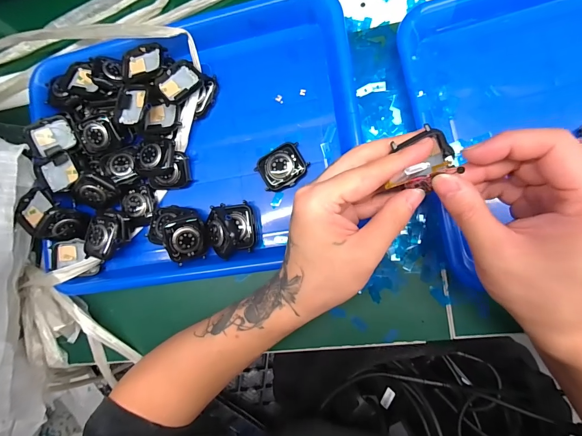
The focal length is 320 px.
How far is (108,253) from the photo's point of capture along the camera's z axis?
31.4 centimetres

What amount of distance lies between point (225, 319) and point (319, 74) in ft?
0.793

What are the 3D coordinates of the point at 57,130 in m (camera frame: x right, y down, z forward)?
(-0.245, -0.092, 0.331)

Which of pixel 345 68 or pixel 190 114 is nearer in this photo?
pixel 345 68

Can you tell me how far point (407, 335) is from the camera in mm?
292

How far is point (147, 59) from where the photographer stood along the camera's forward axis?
32.0 cm

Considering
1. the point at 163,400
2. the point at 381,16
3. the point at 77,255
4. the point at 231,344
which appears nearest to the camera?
the point at 231,344

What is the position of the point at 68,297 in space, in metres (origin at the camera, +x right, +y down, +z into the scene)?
(-0.229, 0.082, 0.325)

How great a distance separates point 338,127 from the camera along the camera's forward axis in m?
0.302

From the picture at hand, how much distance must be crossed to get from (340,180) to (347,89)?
12.9 cm

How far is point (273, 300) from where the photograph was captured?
0.226m

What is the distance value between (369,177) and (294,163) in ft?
0.395

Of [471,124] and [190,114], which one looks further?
[190,114]

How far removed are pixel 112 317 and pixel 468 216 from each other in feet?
1.149

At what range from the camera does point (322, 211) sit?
193mm

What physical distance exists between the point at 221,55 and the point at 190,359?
0.929 feet

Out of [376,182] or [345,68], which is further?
[345,68]

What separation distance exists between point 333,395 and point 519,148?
0.323 m

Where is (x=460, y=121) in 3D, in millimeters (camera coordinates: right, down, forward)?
(153, -87, 284)

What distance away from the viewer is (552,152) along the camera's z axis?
16.6 centimetres

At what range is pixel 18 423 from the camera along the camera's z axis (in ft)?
3.351

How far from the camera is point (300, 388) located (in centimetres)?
44.2

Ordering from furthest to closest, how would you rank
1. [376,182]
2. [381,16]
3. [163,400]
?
1. [381,16]
2. [163,400]
3. [376,182]
